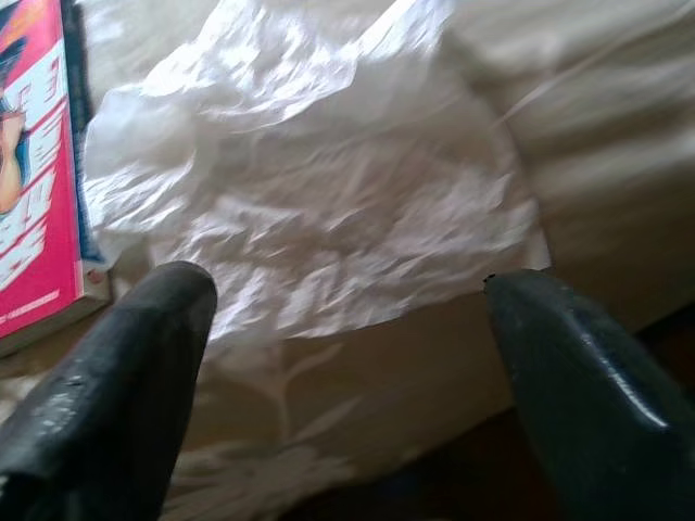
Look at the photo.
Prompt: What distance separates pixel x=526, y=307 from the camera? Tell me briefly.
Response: Depth: 81 mm.

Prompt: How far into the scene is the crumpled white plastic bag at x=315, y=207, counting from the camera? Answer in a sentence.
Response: It's roughly 178 mm from the lens.

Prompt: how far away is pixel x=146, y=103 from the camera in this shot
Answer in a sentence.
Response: The camera is 203 mm from pixel x=146, y=103.

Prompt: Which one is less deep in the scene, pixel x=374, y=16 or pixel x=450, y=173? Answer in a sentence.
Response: I'd say pixel x=450, y=173.

